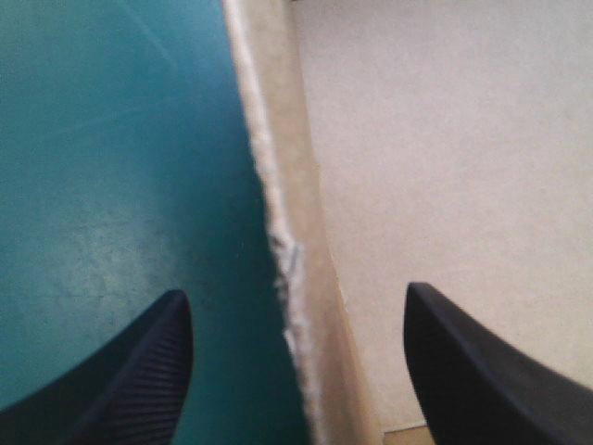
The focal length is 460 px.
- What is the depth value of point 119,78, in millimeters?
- About 167 mm from the camera.
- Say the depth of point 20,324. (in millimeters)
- That's 187 mm.
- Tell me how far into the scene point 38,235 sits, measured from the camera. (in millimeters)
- Approximately 179 mm.
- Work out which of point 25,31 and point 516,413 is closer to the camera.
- Point 516,413 is closer to the camera.
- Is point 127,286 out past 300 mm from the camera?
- No.
